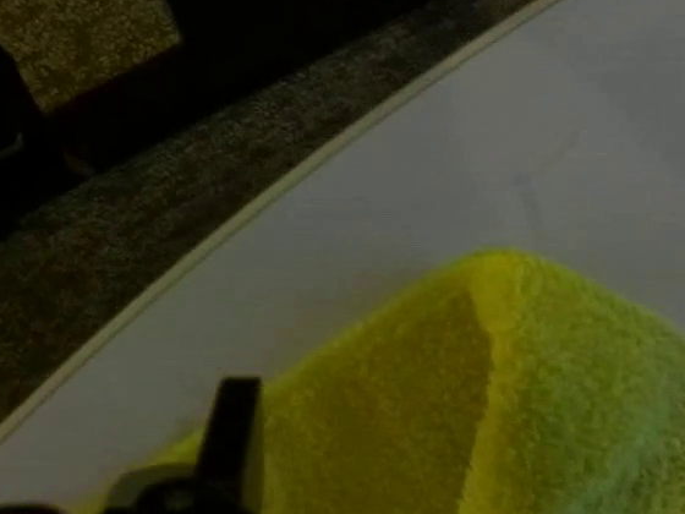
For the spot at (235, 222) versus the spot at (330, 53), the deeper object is the spot at (330, 53).
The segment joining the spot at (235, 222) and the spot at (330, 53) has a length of seventy-three centimetres.
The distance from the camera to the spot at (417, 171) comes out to nineteen centimetres.
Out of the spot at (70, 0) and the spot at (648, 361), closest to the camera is the spot at (648, 361).
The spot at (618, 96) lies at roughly twenty centimetres from the camera.
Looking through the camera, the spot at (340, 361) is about nineteen centimetres away.
